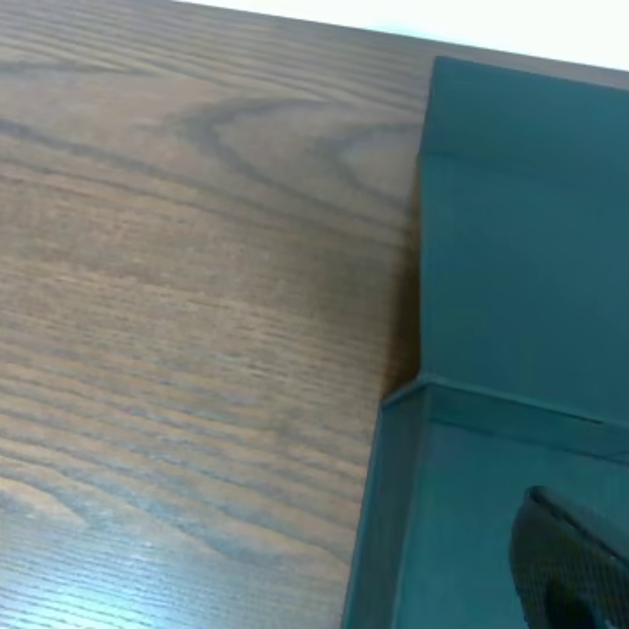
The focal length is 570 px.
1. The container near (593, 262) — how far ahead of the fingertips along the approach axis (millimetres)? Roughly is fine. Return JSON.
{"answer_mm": 217}
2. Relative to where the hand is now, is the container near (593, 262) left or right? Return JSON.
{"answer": "right"}
